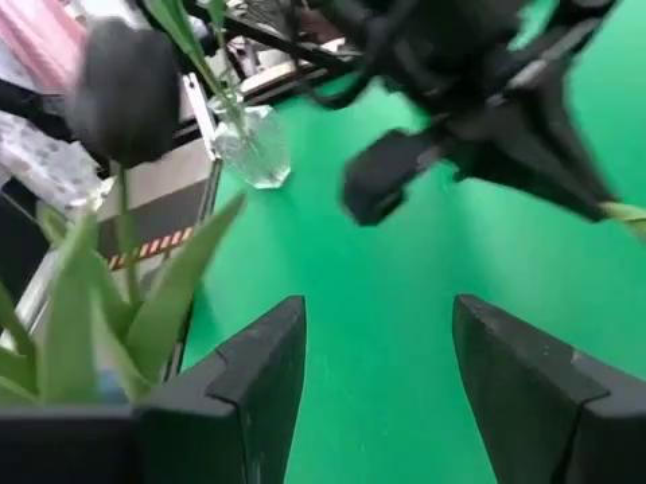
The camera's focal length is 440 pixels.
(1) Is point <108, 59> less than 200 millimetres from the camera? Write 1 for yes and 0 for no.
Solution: 1
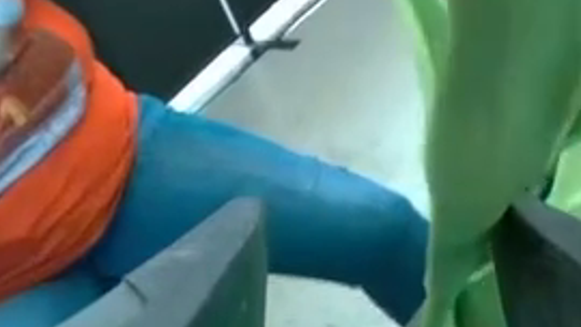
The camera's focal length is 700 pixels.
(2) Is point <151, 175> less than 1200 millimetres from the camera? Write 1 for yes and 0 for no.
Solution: 1
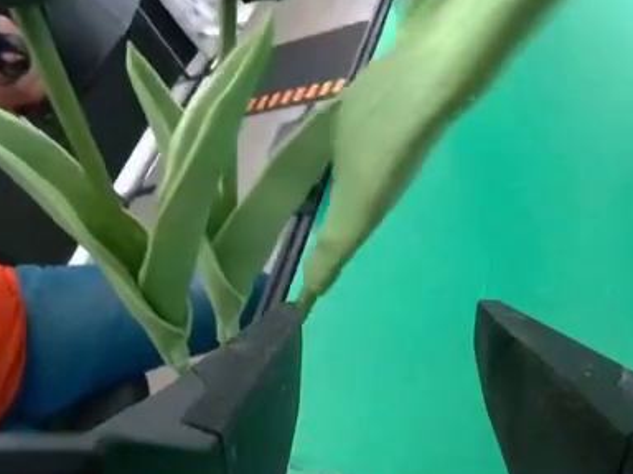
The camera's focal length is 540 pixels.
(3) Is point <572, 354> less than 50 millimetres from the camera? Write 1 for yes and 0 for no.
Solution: 0
